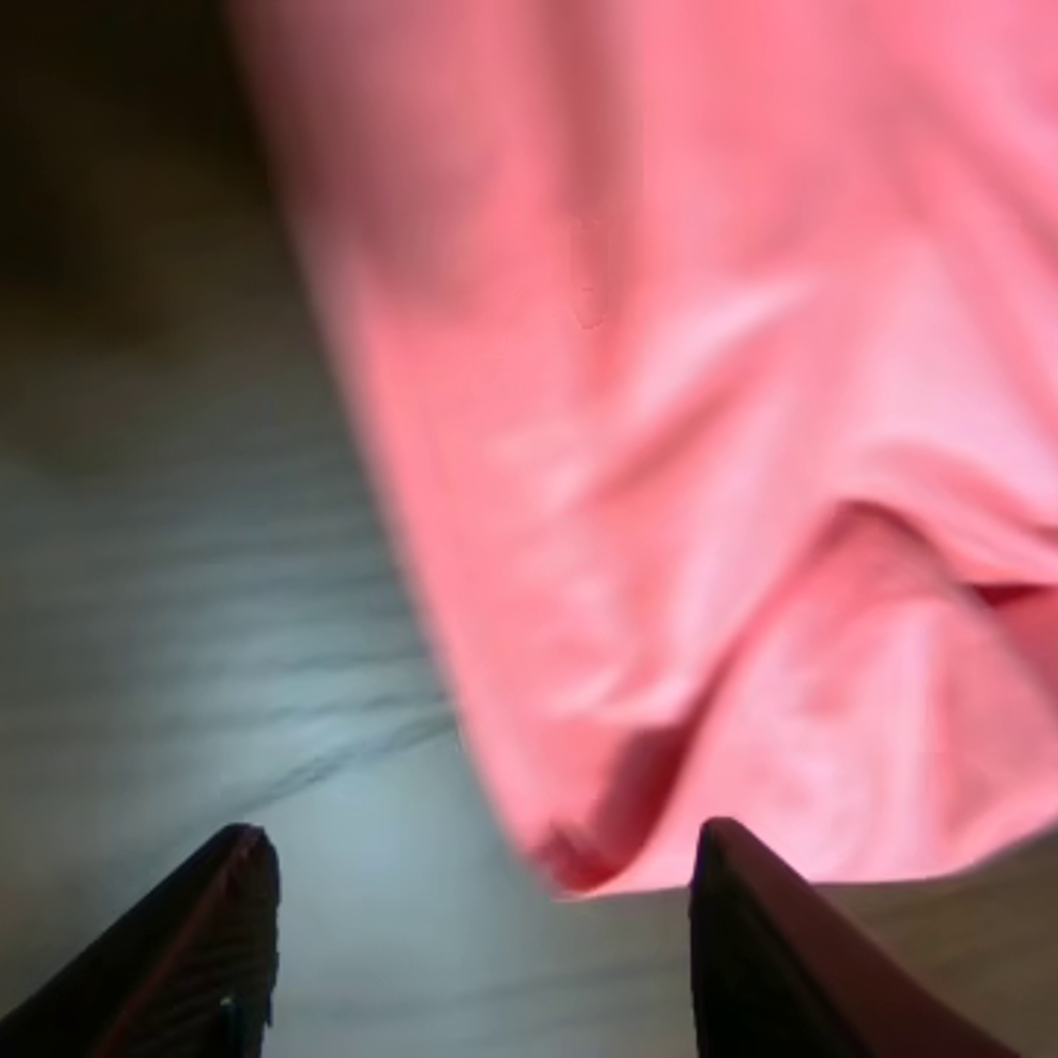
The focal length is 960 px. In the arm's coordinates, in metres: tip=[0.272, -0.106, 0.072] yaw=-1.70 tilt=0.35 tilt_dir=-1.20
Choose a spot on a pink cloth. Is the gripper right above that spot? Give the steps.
Pink cloth: at (856, 304)
Going straight down, the gripper lands at: (315, 589)
Gap right in the image ~ 0.104 m
Gap up in the image ~ 0.050 m
Image right, in the arm's axes = (cos(yaw), sin(yaw)) = (cos(-1.70), sin(-1.70)) = (-0.129, -0.992)
Image up, in the arm's axes = (-sin(yaw), cos(yaw)) = (0.992, -0.129)
Move = gap right * image right + gap up * image up = 0.104 * (-0.129, -0.992) + 0.050 * (0.992, -0.129) = (0.036, -0.110) m
Target = tip + move = (0.272, -0.106) + (0.036, -0.110) = (0.308, -0.216) m
Length of the move = sqrt(0.036**2 + (-0.110)**2) = 0.116 m
Lined up (within 0.02 m)? 0.116 >= 0.02, so no
